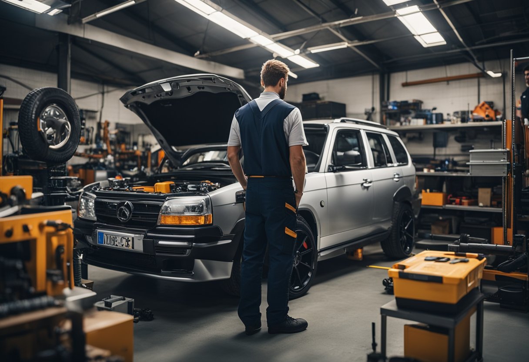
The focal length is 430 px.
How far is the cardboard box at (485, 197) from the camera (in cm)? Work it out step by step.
Edge pixels: (484, 187), (484, 206)
Physical span ≈ 31.5 cm
Span in the image = 206 - 187 = 19 px
Distance from the camera = focal length · physical span / span in the image = 430 · 31.5 / 19 = 712.9 cm
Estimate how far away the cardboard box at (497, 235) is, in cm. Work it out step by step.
Edge pixels: (497, 226), (497, 244)
Physical span ≈ 27.2 cm
Span in the image = 244 - 226 = 18 px
Distance from the camera = focal length · physical span / span in the image = 430 · 27.2 / 18 = 649.8 cm
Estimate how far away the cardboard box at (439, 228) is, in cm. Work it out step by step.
Edge pixels: (430, 227), (450, 227)
Physical span ≈ 34.4 cm
Span in the image = 450 - 430 = 20 px
Distance from the camera = focal length · physical span / span in the image = 430 · 34.4 / 20 = 739.6 cm
